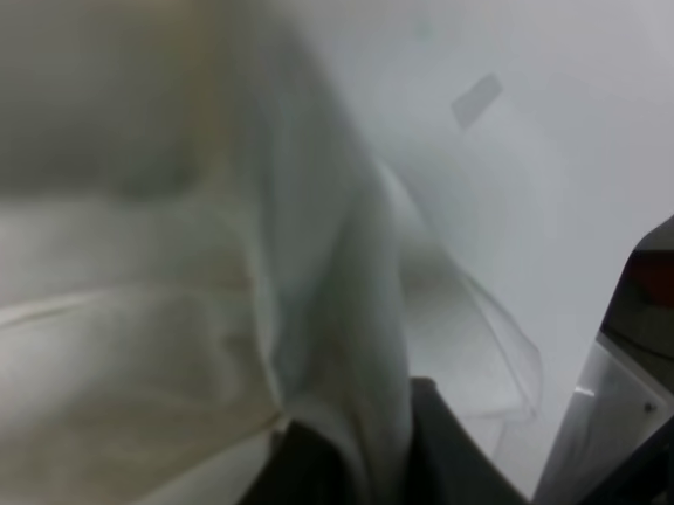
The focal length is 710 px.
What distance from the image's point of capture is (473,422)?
0.292 meters

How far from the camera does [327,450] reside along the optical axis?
97 millimetres

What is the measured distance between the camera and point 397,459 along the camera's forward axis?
0.355 ft

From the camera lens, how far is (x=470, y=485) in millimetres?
88

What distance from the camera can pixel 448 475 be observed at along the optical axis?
9.0cm

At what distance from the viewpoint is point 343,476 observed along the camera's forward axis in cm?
10.2

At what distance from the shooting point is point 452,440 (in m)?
0.099
